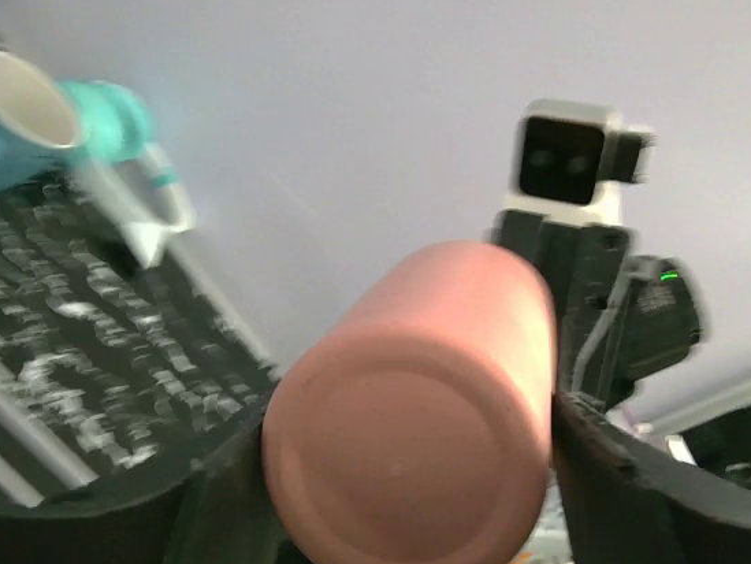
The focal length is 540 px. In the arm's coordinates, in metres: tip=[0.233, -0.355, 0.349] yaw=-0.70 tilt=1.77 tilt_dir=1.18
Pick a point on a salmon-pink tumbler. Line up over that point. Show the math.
Salmon-pink tumbler: at (408, 427)
Spot straight below the gripper: (426, 400)
Gap right in the picture ≈ -0.020 m
Gap up in the picture ≈ -0.040 m
Picture right, in the arm's axes = (cos(yaw), sin(yaw)) = (cos(-0.70), sin(-0.70)) = (0.765, -0.644)
Picture up, in the arm's axes = (-sin(yaw), cos(yaw)) = (0.644, 0.765)
Move = gap right × picture right + gap up × picture up = -0.020 × (0.765, -0.644) + (-0.040) × (0.644, 0.765) = (-0.041, -0.018) m
New position = tip + move = (0.233, -0.355) + (-0.041, -0.018) = (0.192, -0.373) m
Distance to move = √((-0.041)² + (-0.018)²) = 0.045 m
Already lined up (within 0.02 m)? 0.045 ≥ 0.02, so no
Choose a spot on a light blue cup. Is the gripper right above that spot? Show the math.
Light blue cup: at (37, 127)
Spot straight below the gripper: (426, 400)
Gap right in the picture ≈ -0.189 m
Gap up in the picture ≈ 0.309 m
Picture right, in the arm's axes = (cos(yaw), sin(yaw)) = (cos(-0.70), sin(-0.70)) = (0.765, -0.644)
Picture up, in the arm's axes = (-sin(yaw), cos(yaw)) = (0.644, 0.765)
Move = gap right × picture right + gap up × picture up = -0.189 × (0.765, -0.644) + 0.309 × (0.644, 0.765) = (0.054, 0.358) m
New position = tip + move = (0.233, -0.355) + (0.054, 0.358) = (0.287, 0.003) m
Distance to move = √(0.054² + 0.358²) = 0.362 m
Lined up (within 0.02 m)? 0.362 ≥ 0.02, so no
